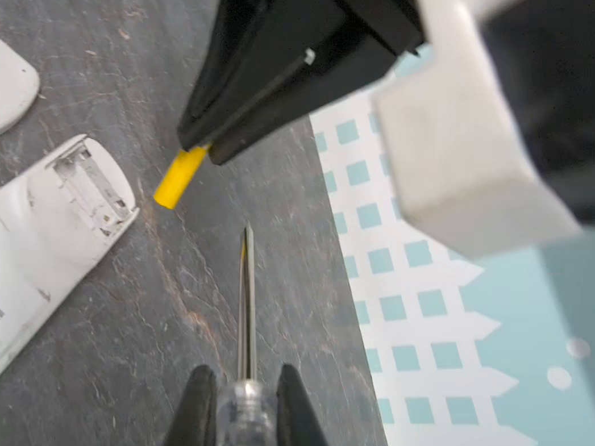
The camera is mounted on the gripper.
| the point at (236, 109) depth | 132 mm. |
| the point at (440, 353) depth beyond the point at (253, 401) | 452 mm. |
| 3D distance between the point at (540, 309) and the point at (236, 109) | 480 mm. |
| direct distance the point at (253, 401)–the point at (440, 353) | 502 mm. |
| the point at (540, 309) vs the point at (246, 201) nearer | The point at (246, 201). |
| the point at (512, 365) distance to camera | 505 mm. |
